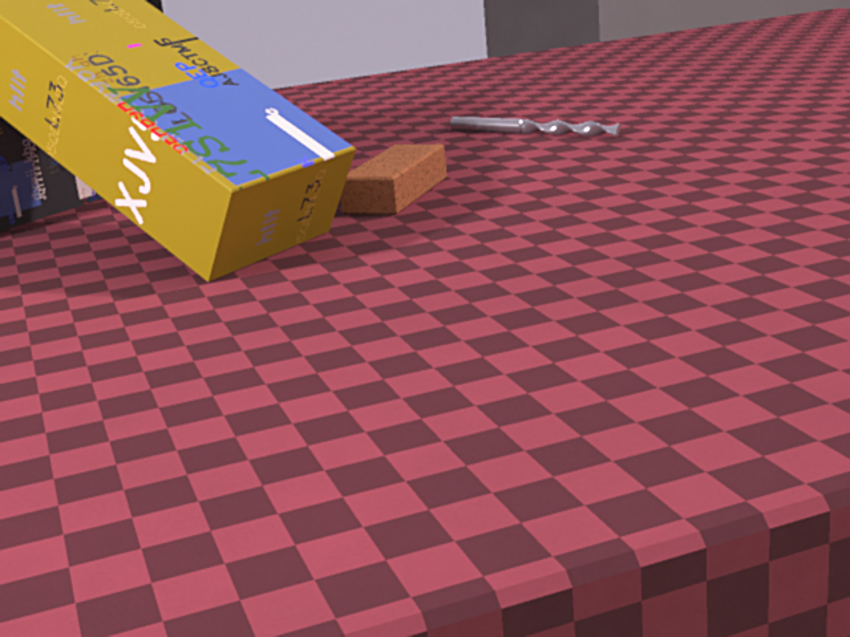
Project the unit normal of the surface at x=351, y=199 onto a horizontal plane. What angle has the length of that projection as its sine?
About 90°
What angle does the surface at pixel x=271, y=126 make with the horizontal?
About 29°
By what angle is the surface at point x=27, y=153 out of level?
About 90°
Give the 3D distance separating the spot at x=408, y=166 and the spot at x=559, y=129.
About 111 millimeters
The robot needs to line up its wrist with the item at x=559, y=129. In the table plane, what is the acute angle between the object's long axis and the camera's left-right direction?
About 34°
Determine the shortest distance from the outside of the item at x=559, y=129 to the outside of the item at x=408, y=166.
About 74 millimeters
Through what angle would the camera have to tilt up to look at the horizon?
About 20°
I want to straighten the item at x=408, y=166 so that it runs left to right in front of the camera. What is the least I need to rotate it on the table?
About 70°
